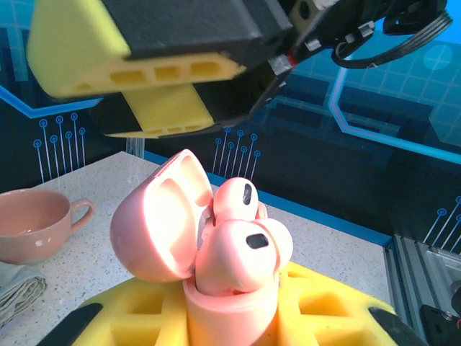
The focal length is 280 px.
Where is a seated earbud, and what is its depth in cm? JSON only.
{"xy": [235, 198], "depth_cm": 9.4}
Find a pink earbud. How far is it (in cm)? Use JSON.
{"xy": [240, 256], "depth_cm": 6.1}
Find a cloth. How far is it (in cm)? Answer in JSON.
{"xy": [23, 284], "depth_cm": 32.4}
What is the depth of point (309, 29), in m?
0.10
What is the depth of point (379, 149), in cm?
60.1
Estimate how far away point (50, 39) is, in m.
0.08
